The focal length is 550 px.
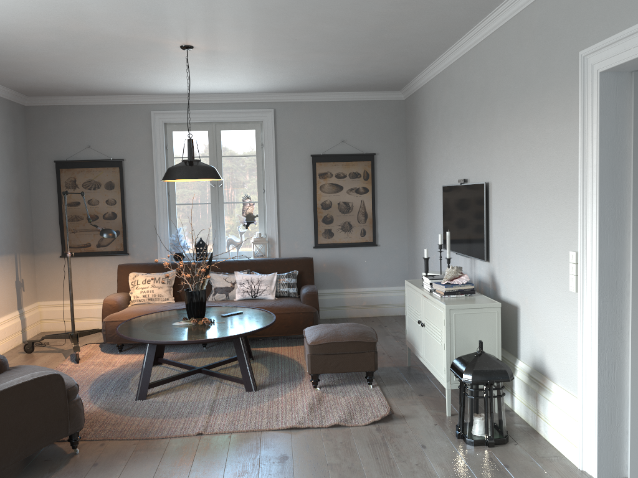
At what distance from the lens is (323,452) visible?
3.24m

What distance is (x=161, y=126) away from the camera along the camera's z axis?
6.51 metres

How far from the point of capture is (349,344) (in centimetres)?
419

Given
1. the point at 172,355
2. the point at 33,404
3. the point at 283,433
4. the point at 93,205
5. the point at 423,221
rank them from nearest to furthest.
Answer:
the point at 33,404, the point at 283,433, the point at 172,355, the point at 423,221, the point at 93,205

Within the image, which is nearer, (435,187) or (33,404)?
(33,404)

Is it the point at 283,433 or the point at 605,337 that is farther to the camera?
the point at 283,433

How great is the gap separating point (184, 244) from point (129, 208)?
77 cm

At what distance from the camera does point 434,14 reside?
12.5ft

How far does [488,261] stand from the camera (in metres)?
4.25

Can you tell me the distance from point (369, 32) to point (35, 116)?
4.29 m

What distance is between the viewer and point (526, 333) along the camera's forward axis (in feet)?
11.9

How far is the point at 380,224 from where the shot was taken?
6812 millimetres

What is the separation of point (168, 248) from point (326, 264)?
1.91 m

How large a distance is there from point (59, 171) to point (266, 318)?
3.45 m

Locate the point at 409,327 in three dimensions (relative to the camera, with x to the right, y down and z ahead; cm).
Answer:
(77, 78, 468)

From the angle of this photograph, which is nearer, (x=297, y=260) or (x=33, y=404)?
(x=33, y=404)

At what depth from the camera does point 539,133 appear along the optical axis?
133 inches

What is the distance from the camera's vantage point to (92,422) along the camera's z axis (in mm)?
3744

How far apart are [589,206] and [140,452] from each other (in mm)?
2886

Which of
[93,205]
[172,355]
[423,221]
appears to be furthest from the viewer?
[93,205]

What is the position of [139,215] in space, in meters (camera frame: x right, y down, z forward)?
(-2.14, -0.24, 6.57)

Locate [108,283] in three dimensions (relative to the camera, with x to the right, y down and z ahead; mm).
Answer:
(-2512, 575, 6601)

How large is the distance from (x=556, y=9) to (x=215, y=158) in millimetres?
4375
